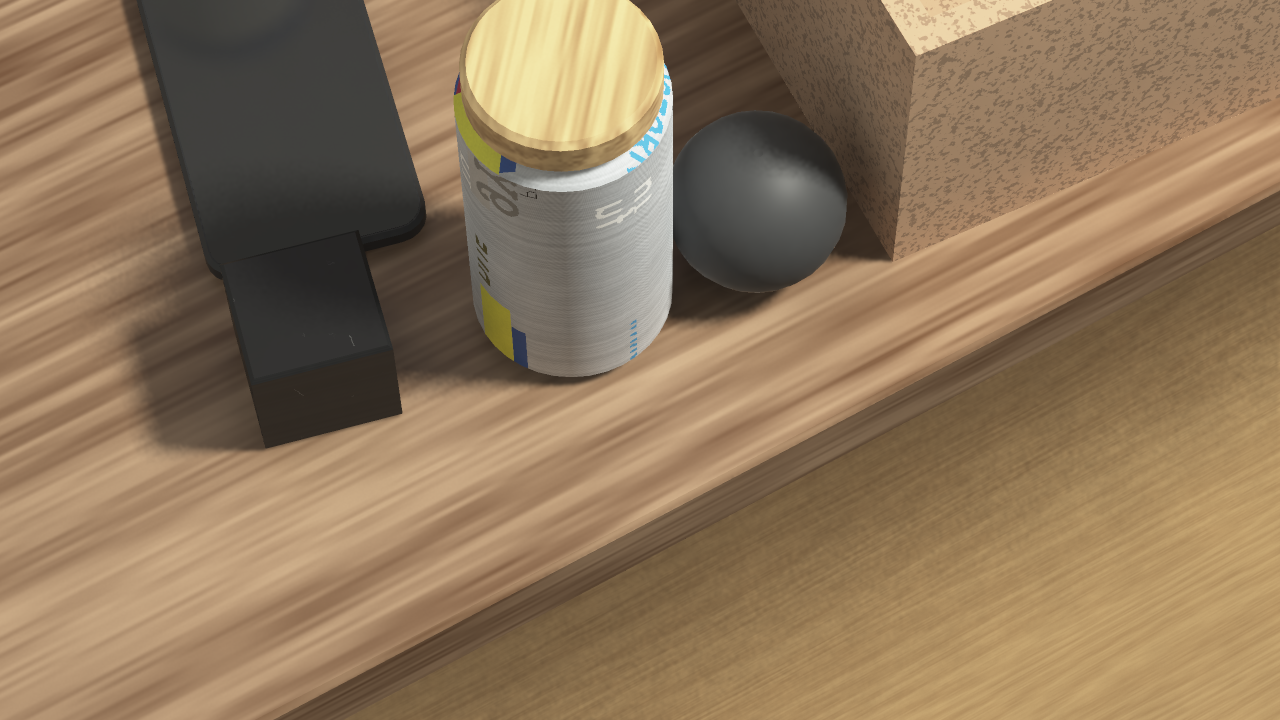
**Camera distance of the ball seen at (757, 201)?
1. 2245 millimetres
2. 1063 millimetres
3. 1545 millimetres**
2

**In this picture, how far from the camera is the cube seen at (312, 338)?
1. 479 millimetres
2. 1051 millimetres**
2

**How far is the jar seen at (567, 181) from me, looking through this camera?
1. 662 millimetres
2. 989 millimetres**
2

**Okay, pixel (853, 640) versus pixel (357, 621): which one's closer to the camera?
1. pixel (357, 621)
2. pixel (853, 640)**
1

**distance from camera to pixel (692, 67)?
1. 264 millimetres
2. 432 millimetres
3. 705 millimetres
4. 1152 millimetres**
4

